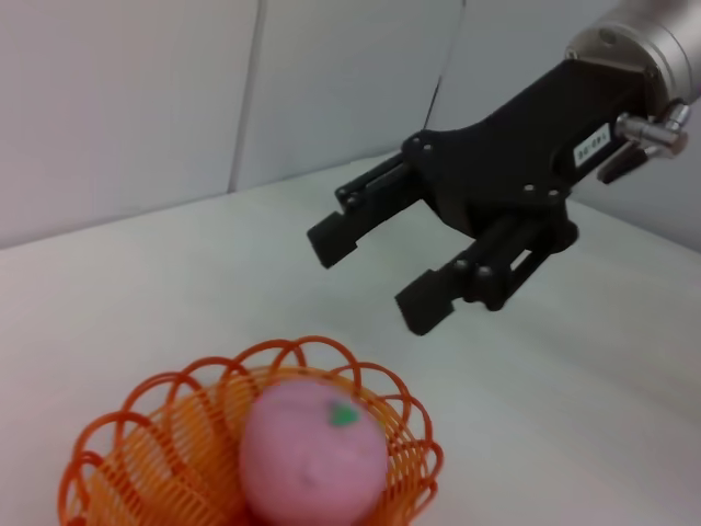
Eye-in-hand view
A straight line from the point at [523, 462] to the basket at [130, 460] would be 21.0 cm long.
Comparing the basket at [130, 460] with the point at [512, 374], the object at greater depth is the point at [512, 374].
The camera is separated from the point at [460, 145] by 27.3 cm.
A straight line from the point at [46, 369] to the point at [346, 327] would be 18.1 cm long.
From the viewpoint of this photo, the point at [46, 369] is 33.8 cm away.
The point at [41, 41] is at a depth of 37.5 cm.
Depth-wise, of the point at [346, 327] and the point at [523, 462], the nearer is the point at [523, 462].
